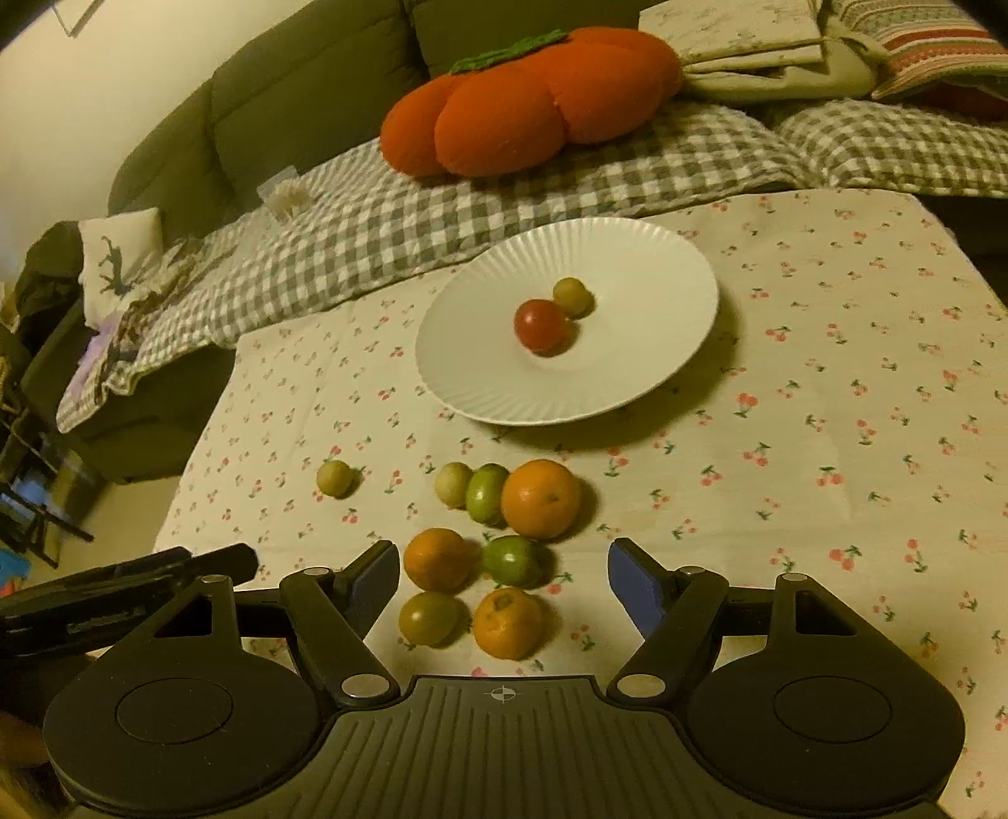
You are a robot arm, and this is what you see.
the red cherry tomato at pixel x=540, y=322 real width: 36 mm
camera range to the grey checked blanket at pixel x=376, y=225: 468 mm
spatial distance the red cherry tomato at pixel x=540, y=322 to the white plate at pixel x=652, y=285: 86 mm
